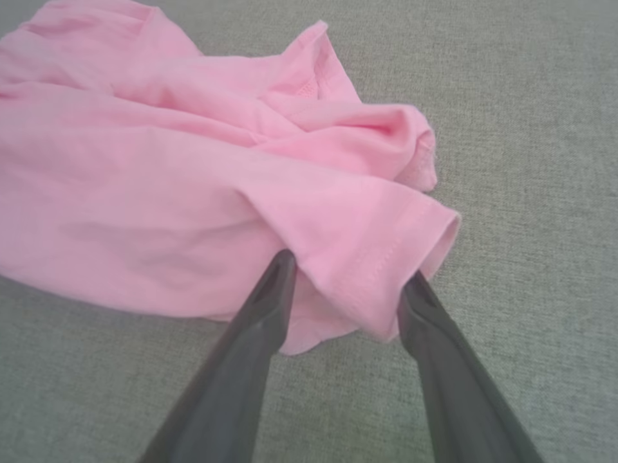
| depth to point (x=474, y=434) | 5.7 centimeters |
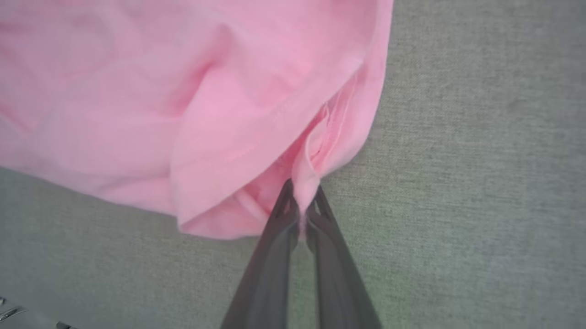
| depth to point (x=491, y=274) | 9.3 centimeters |
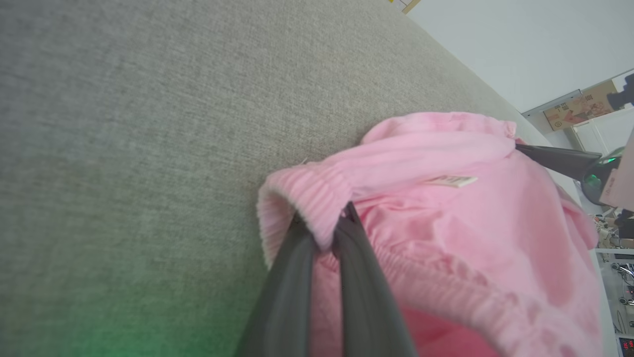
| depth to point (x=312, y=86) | 12.4 centimeters |
